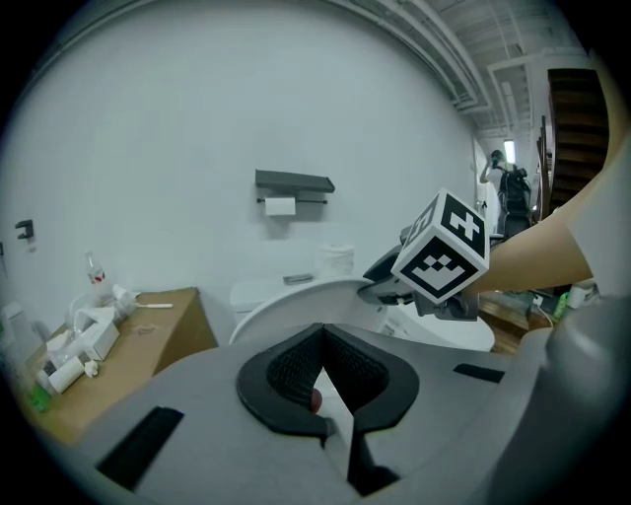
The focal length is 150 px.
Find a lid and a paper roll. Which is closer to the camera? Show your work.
Lid: pixel (248, 295), depth ≈ 34.2 cm
Paper roll: pixel (277, 205), depth ≈ 49.0 cm
Comparison: 34.2 < 49.0
Closer: lid
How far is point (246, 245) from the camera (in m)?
0.541
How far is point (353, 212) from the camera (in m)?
0.700
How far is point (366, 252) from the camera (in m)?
0.788
